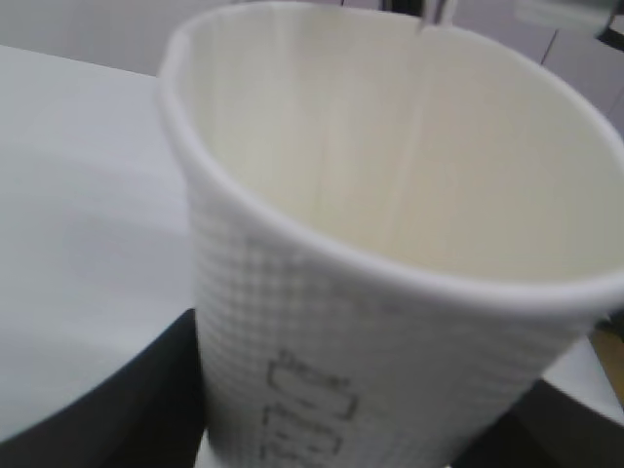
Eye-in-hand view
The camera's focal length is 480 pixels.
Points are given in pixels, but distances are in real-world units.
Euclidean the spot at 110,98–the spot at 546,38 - 20.1 inches.
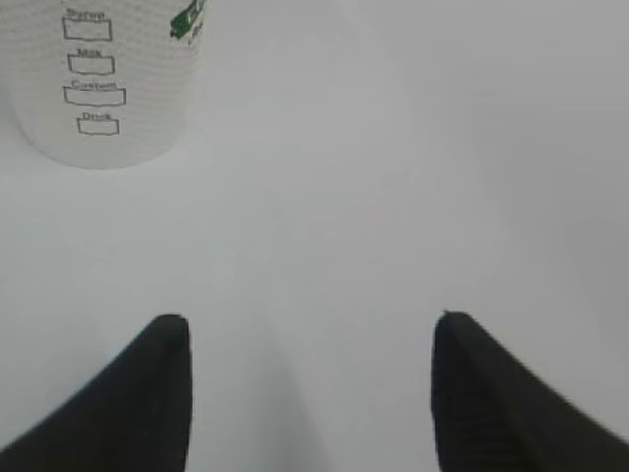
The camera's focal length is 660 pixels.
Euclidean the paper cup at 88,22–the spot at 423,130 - 5.4 inches.
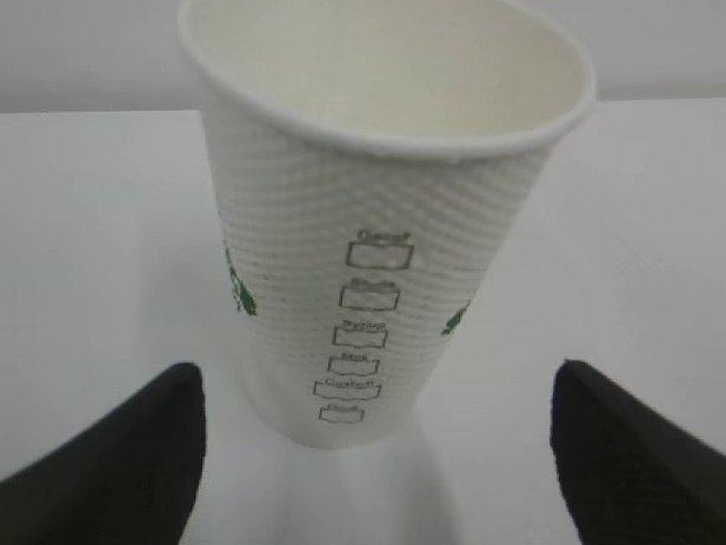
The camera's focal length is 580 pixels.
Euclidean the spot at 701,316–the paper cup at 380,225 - 7.7 inches.
